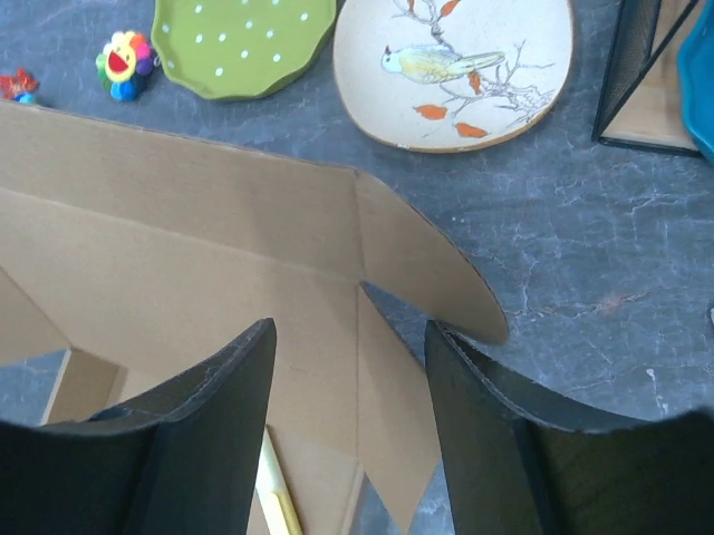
After mirroring the image top-to-bottom, on which side of the gripper, left or right, would the flower toy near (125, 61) sit?
=> Left.
Camera's-eye view: which sideways move, left or right, would risk hitting the flower toy?
=> Left.
